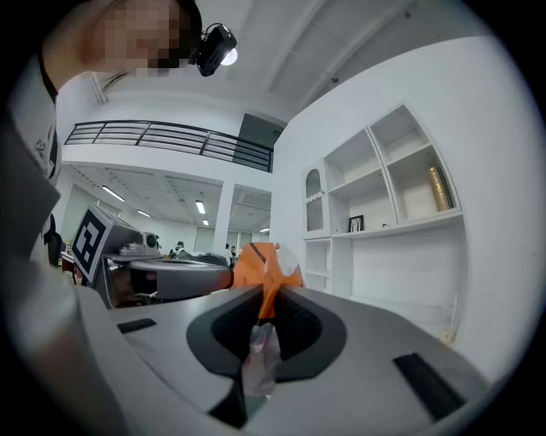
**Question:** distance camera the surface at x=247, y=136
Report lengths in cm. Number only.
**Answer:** 307.4

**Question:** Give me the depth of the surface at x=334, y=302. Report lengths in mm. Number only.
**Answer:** 70

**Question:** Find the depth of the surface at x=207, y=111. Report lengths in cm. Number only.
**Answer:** 268.7

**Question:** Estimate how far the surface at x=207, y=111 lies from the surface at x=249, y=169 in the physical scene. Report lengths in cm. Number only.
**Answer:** 235.0

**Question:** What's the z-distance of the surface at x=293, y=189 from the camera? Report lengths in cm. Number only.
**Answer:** 178.6

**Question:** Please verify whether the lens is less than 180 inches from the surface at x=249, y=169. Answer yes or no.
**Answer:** Yes.

